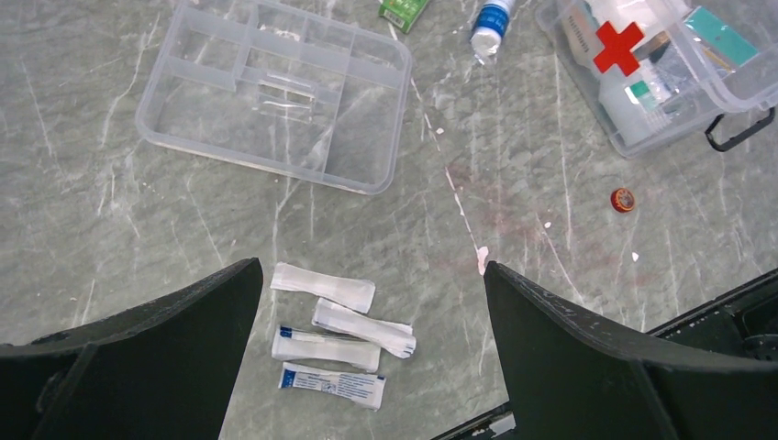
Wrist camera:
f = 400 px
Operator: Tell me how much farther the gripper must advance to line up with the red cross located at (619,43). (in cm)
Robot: 30.4 cm
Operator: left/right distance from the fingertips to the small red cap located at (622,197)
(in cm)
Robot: Right 25.4 cm
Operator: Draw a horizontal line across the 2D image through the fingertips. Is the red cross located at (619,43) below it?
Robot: Nope
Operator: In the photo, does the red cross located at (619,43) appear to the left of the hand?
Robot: Nope
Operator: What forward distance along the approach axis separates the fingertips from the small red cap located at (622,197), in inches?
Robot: 8.2 in
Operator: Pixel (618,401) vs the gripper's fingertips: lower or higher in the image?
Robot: Lower
